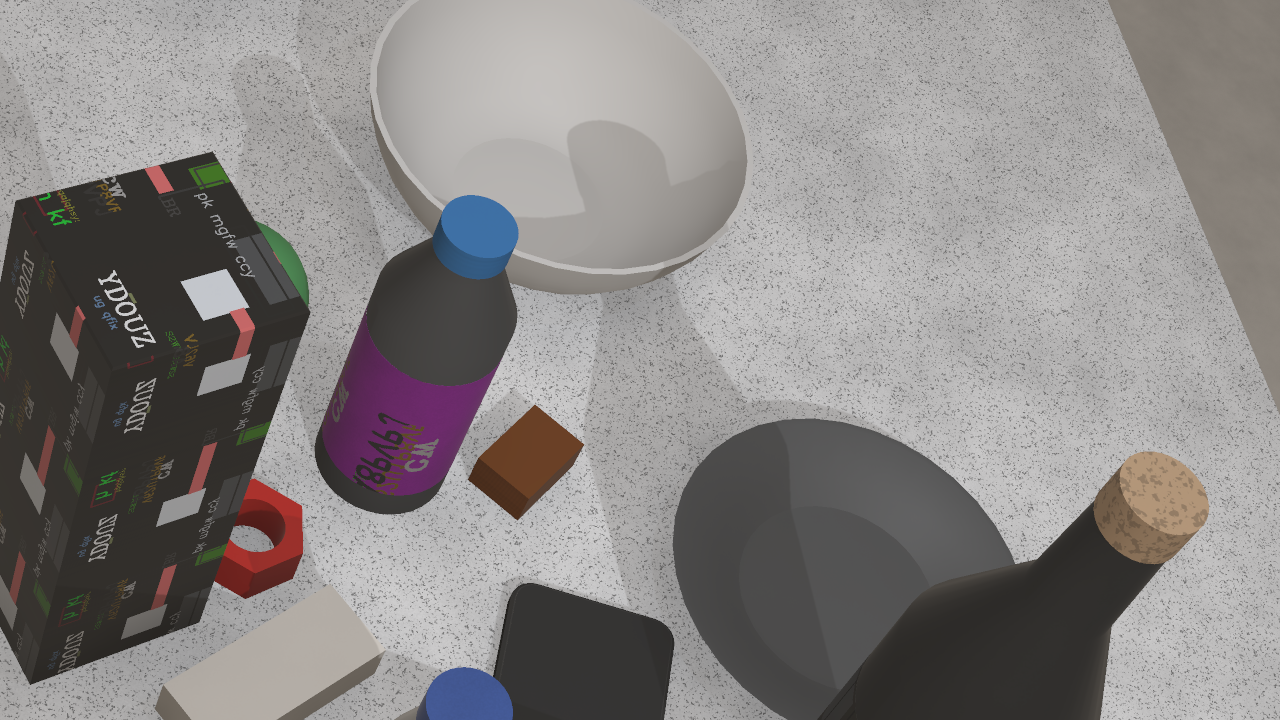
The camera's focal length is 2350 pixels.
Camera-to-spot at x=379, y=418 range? Roughly 93.3 cm.
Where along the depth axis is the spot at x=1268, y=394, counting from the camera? Roughly 119.8 cm.
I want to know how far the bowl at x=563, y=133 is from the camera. Roughly 113.6 cm.
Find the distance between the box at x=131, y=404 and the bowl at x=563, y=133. Roughly 42.1 cm.
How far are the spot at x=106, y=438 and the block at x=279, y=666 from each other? Roughly 17.0 cm.
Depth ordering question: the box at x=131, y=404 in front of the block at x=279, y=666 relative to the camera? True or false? True.
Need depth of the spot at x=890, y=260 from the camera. Roughly 116.7 cm.
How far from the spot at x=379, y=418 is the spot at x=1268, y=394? Roughly 49.9 cm.
